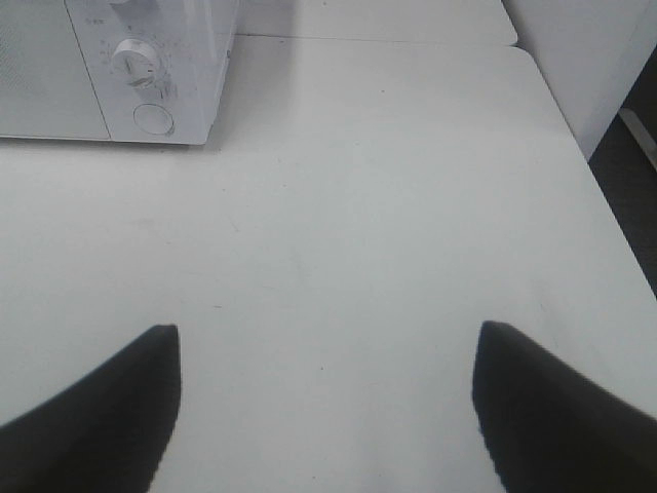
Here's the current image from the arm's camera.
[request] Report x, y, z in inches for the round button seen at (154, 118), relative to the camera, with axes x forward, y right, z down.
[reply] 19.2, -6.5, -4.0
